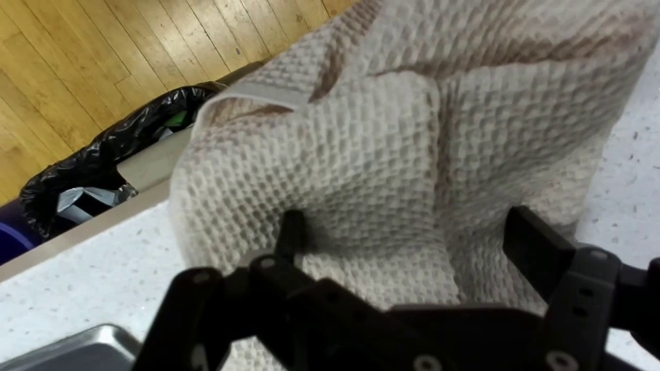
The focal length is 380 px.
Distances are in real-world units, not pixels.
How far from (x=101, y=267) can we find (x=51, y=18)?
1.108 meters

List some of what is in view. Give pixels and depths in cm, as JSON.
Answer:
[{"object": "black bag", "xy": [119, 136], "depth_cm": 51.8}, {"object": "towel", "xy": [382, 169], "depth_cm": 12.7}]

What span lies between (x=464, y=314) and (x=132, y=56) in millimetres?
1127

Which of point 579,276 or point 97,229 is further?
point 97,229

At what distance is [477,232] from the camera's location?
15.3cm

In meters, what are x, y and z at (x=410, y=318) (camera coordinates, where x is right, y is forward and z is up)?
(0.019, 0.094, -0.033)

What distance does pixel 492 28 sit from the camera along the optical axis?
11.9cm

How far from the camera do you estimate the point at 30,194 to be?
0.579 meters

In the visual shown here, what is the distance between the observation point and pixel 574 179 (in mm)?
143

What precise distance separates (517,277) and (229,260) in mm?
121

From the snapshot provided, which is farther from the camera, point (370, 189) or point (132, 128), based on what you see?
point (132, 128)

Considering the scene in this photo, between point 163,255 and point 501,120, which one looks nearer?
point 501,120

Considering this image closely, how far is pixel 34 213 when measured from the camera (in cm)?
59.9

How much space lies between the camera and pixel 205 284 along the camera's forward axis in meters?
0.106

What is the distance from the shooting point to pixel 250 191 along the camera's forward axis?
133mm

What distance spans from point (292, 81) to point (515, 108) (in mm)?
72

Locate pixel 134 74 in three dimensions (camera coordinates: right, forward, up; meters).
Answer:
(-0.533, 1.018, 0.300)

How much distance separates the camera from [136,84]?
1.031 m
